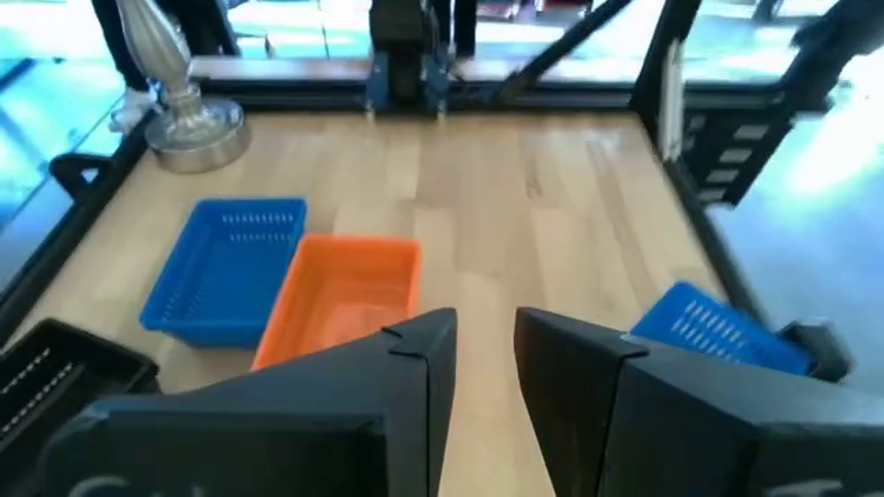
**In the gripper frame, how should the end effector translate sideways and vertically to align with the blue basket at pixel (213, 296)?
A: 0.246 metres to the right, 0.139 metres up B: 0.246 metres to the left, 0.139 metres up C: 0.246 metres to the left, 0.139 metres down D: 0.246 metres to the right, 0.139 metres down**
C: 0.246 metres to the left, 0.139 metres down

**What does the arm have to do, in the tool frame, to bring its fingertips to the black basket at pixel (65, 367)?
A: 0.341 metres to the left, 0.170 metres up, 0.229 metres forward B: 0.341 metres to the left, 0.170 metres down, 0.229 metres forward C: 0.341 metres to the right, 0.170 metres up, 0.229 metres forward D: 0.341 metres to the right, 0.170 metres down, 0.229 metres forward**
B: 0.341 metres to the left, 0.170 metres down, 0.229 metres forward

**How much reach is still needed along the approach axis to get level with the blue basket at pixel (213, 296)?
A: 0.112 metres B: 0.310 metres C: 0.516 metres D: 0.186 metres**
B: 0.310 metres

